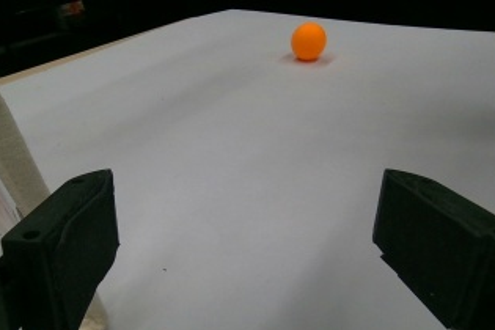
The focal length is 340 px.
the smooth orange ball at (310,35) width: 4 centimetres.
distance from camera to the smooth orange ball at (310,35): 38 centimetres.
